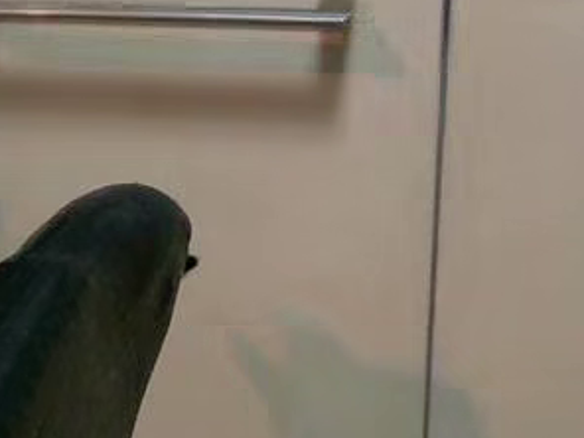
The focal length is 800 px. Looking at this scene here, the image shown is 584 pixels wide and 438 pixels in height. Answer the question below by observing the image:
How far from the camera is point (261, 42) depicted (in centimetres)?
36.0

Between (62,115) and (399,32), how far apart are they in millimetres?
173

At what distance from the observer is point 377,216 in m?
0.402

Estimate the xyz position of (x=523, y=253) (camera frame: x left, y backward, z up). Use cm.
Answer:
(-11.7, -39.6, -1.7)

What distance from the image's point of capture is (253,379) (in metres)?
0.485

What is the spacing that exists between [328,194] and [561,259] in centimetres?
12.2

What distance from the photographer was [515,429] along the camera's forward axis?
467 millimetres

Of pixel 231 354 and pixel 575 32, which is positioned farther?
pixel 231 354

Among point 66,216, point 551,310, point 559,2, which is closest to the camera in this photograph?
point 66,216

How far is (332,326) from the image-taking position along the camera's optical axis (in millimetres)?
449

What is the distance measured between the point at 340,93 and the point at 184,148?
0.085m

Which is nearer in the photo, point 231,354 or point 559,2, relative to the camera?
point 559,2

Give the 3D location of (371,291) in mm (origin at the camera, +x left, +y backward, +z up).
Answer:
(-43, -430, -38)

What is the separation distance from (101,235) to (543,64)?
29.3 cm

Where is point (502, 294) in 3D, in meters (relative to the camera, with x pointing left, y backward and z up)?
(-0.110, -0.414, -0.040)

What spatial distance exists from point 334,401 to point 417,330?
0.256 ft

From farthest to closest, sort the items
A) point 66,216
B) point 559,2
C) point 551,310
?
point 551,310 → point 559,2 → point 66,216

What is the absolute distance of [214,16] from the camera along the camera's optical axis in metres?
0.341

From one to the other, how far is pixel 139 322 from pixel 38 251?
15mm

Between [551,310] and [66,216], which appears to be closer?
[66,216]

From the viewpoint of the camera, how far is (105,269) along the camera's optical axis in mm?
80

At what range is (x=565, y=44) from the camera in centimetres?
33.1

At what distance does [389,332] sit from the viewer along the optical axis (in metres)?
0.444
